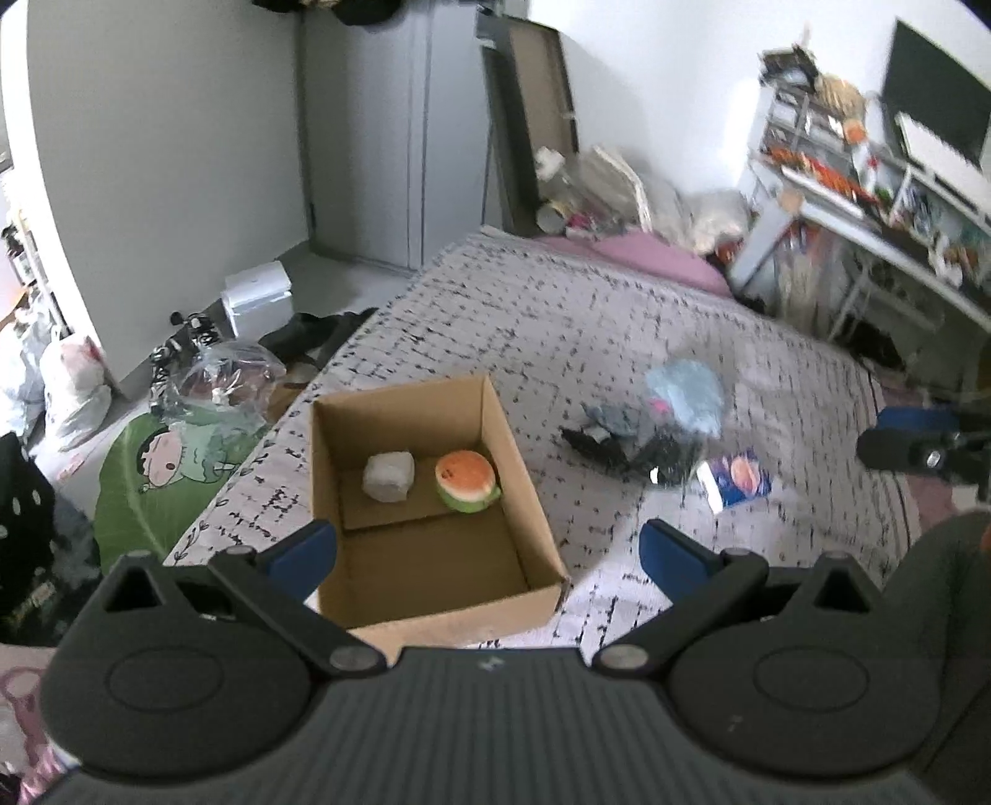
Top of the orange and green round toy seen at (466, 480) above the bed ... 1.3 inches.
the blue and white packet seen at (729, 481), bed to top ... 1.2 inches.
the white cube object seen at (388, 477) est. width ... 1.8 inches.
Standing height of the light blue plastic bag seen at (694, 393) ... 2.6 inches.
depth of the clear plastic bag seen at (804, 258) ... 32.9 inches.
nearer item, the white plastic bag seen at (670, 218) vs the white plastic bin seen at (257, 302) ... The white plastic bag.
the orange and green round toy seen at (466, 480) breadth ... 2.0 inches.
